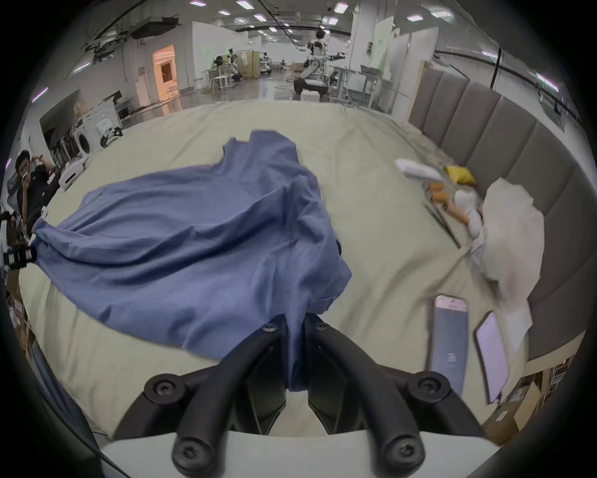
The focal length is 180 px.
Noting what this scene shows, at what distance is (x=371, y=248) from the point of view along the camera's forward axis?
0.712 feet

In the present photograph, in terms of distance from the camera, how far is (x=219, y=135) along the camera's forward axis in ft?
1.27

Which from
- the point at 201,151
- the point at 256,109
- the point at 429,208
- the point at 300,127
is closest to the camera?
the point at 429,208

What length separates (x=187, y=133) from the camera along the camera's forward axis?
0.40m

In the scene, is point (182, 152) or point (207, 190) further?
point (182, 152)

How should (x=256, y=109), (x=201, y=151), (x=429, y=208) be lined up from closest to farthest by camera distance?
(x=429, y=208) < (x=201, y=151) < (x=256, y=109)

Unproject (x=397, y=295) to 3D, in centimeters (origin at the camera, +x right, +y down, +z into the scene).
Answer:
(11.8, 6.6, 18.3)

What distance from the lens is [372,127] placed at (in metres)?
0.50

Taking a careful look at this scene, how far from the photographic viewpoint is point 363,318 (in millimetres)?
167

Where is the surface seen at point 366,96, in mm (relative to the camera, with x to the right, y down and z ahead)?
(1688, -3584, 3253)

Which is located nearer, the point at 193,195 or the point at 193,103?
the point at 193,195

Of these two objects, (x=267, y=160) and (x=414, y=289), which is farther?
(x=267, y=160)

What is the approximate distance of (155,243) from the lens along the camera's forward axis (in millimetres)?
170

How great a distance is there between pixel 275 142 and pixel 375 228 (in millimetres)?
253

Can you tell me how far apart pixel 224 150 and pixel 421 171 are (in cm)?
44.7

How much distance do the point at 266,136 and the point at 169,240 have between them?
0.925ft

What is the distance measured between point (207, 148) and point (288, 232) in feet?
1.05

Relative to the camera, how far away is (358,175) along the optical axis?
0.31m

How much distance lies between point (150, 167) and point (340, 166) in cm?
43.4

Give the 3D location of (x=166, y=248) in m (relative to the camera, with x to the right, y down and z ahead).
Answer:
(-0.157, 0.011, 0.172)

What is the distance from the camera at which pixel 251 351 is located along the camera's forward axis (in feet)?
0.21

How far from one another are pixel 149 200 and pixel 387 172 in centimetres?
45.6

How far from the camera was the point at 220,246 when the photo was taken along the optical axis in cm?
18.2
